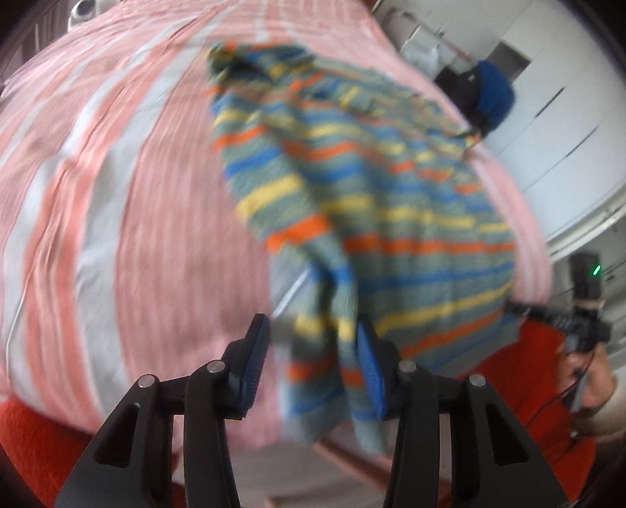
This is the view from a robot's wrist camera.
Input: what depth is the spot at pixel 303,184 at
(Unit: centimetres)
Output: 15.1
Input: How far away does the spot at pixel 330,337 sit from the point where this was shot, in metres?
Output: 0.130
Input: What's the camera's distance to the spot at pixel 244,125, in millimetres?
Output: 164
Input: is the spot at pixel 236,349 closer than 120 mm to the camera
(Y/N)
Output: Y
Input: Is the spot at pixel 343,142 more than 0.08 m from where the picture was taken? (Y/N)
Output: Y
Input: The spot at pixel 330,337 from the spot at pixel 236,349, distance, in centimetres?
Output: 5.9
